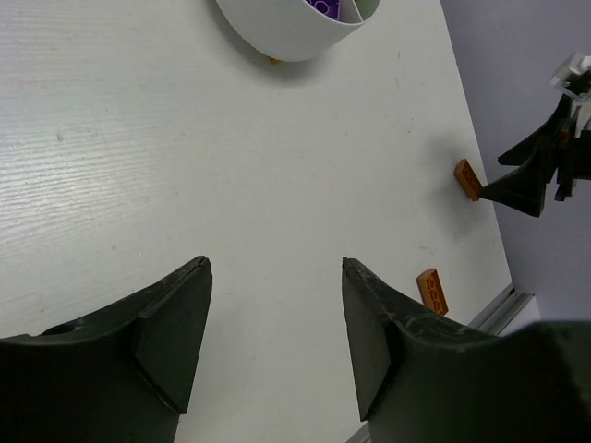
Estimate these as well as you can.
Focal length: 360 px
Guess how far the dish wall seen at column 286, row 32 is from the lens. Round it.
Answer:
approx. 31 cm
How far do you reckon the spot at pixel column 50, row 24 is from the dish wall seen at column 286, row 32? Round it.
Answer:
approx. 18 cm
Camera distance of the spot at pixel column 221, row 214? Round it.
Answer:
approx. 32 cm
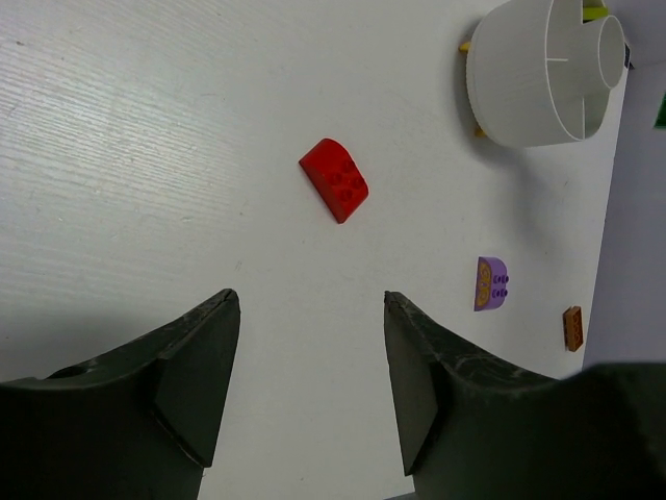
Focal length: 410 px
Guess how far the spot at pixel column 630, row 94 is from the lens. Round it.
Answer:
approx. 75 cm
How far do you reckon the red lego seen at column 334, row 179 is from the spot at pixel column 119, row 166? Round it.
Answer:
approx. 15 cm
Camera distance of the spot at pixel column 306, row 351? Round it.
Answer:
approx. 33 cm
